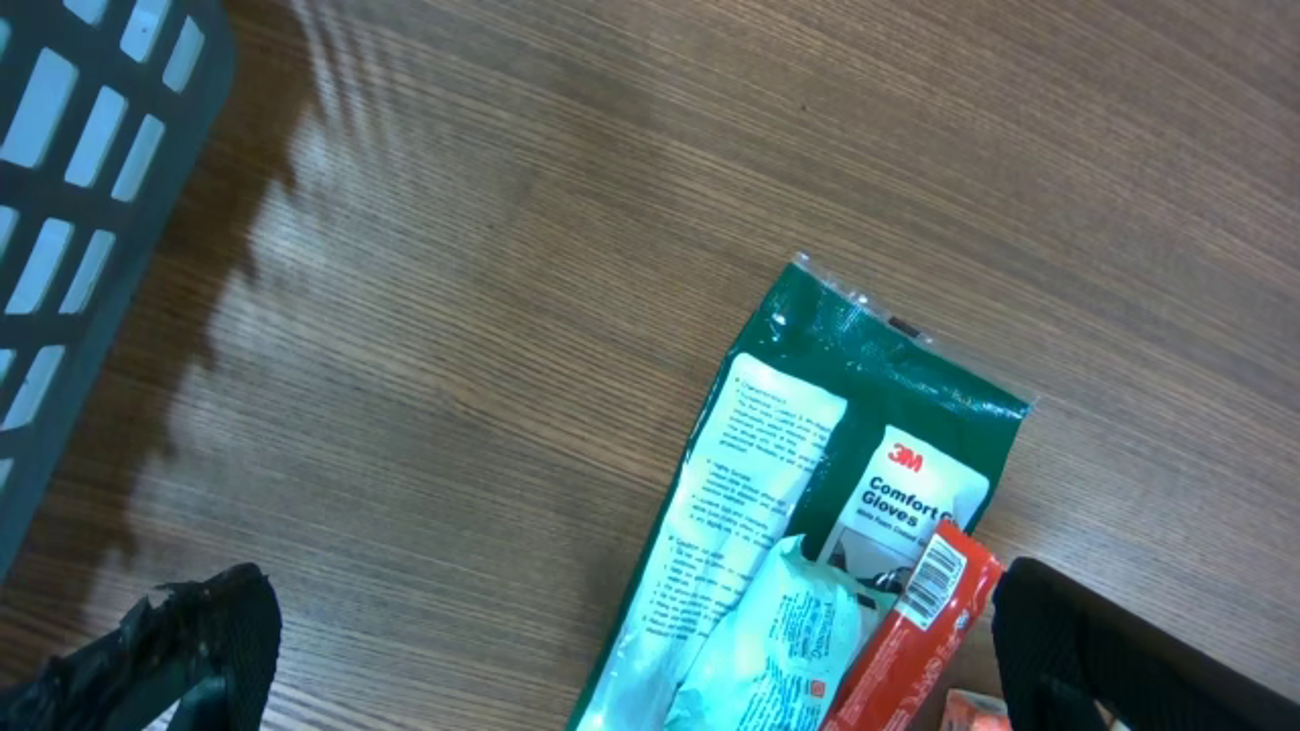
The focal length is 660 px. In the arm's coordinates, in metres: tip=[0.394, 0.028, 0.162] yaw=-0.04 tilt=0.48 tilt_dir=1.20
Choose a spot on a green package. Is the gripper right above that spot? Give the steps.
Green package: at (850, 439)
Spot straight below the gripper: (578, 449)
Gap right in the picture ~ 0.110 m
Gap up in the picture ~ 0.003 m
Picture right, in the arm's axes = (cos(yaw), sin(yaw)) = (cos(-0.04), sin(-0.04)) = (0.999, -0.040)
Picture up, in the arm's axes = (-sin(yaw), cos(yaw)) = (0.040, 0.999)
Move = gap right * picture right + gap up * picture up = 0.110 * (0.999, -0.040) + 0.003 * (0.040, 0.999) = (0.110, -0.001) m
New position = tip + move = (0.394, 0.028) + (0.110, -0.001) = (0.504, 0.027) m
Distance to move = sqrt(0.110**2 + (-0.001)**2) = 0.110 m
Lined up (within 0.02 m)? 0.110 >= 0.02, so no
